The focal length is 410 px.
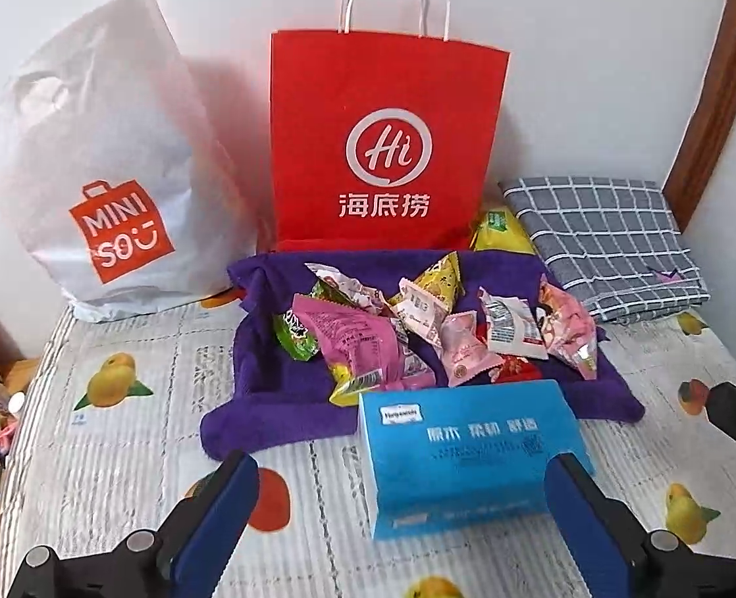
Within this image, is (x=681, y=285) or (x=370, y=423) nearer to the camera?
(x=370, y=423)

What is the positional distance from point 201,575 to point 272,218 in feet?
1.519

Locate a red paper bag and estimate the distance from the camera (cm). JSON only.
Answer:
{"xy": [386, 142], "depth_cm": 37.6}

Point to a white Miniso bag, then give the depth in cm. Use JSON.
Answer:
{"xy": [106, 175], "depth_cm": 28.9}

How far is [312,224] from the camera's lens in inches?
16.81

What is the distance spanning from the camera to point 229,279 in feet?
1.393

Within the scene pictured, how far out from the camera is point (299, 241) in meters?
0.438

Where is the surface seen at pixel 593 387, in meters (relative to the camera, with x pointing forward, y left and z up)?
(0.314, -0.200, -0.075)

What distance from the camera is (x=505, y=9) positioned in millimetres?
386

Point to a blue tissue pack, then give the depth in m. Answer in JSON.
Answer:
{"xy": [469, 458], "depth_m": 0.232}

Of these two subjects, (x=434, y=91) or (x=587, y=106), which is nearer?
(x=434, y=91)

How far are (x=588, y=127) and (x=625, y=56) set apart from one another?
0.460 ft

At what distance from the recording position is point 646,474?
277mm

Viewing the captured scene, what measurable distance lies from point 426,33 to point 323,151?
0.676 ft

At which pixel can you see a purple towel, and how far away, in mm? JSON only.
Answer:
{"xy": [264, 418], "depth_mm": 278}

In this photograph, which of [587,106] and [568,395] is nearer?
[568,395]

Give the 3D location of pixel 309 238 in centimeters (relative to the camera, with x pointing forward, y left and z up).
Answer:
(43.8, 6.5, 6.7)

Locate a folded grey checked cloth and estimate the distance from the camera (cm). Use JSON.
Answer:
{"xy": [607, 241], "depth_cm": 50.7}

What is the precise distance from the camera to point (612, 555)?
59 mm

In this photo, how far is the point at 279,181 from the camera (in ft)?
1.269

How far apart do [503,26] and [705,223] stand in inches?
20.40

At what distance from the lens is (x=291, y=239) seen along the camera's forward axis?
0.435 metres

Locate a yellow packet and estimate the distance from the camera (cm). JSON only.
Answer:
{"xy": [495, 231], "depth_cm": 49.1}
